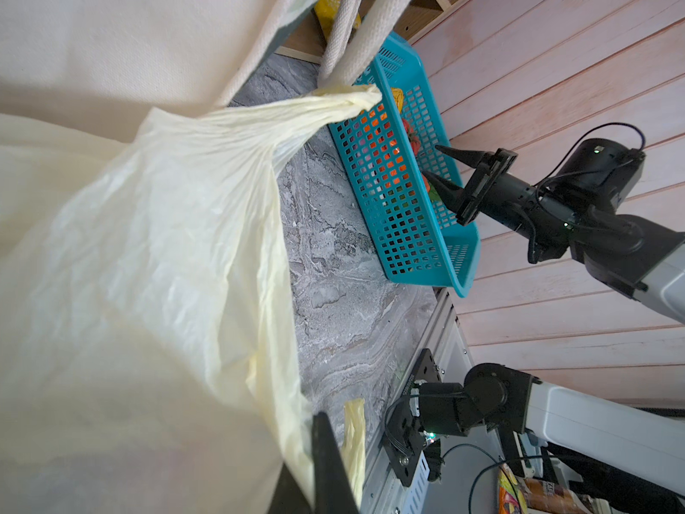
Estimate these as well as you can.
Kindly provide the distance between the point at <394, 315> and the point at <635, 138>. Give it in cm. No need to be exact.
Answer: 45 cm
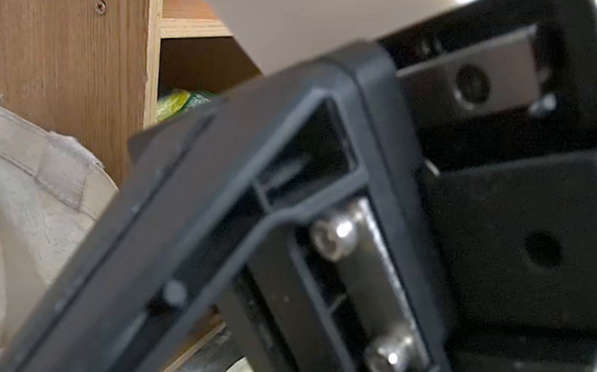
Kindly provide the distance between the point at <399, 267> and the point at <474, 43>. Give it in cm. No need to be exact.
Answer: 3 cm
